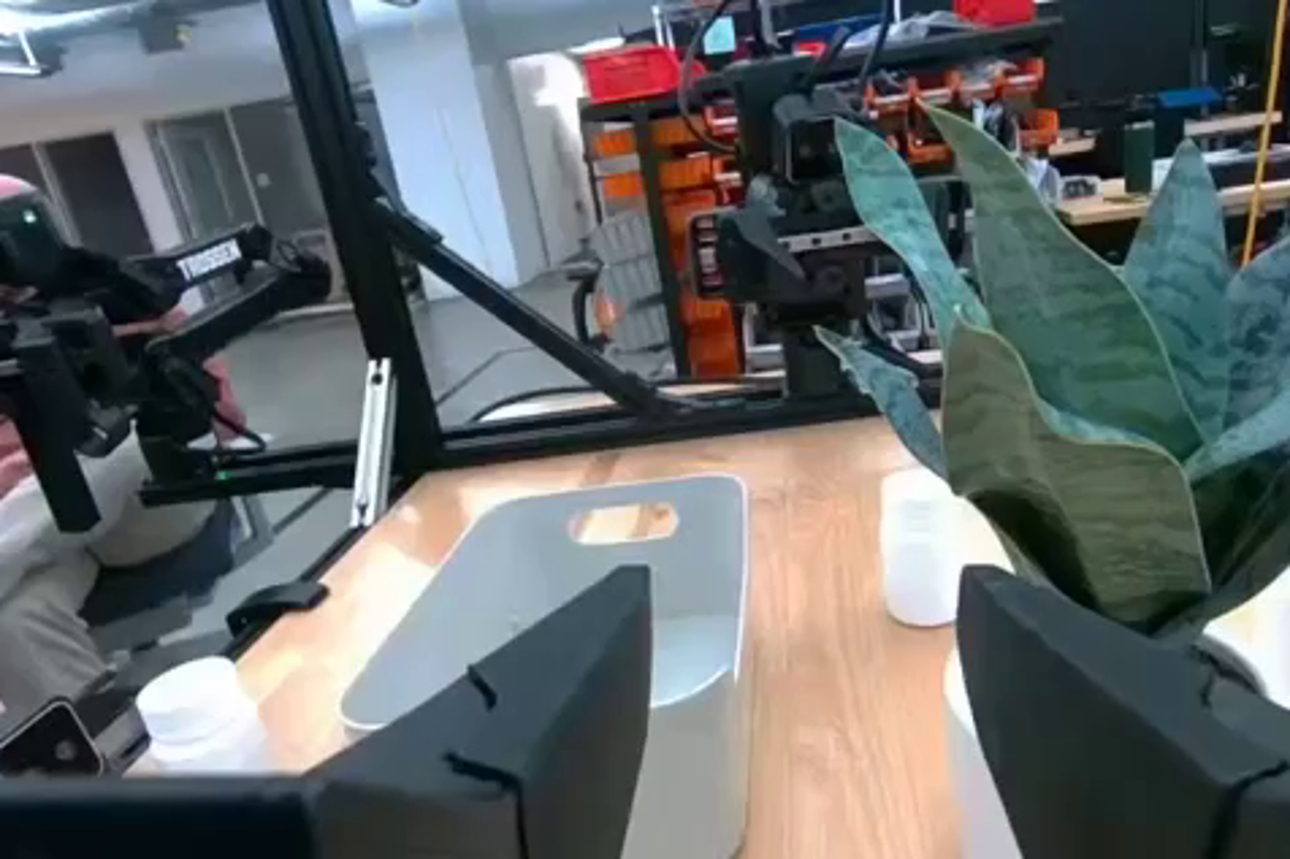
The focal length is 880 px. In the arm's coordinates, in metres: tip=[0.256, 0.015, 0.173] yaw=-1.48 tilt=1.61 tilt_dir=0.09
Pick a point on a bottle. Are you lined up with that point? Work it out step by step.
Bottle: pixel (199, 705)
Spot straight below the gripper: below the picture
Error right in the picture ≈ -0.237 m
Error up in the picture ≈ 0.195 m
Picture right, in the arm's axes = (cos(yaw), sin(yaw)) = (cos(-1.48), sin(-1.48)) = (0.091, -0.996)
Picture up, in the arm's axes = (-sin(yaw), cos(yaw)) = (0.996, 0.091)
Move = error right × picture right + error up × picture up = -0.237 × (0.091, -0.996) + 0.195 × (0.996, 0.091) = (0.173, 0.254) m
Goal = tip + move = (0.256, 0.015) + (0.173, 0.254) = (0.429, 0.269) m
Distance to move = √(0.173² + 0.254²) = 0.307 m
Lined up (within 0.02 m)? 0.307 ≥ 0.02, so no
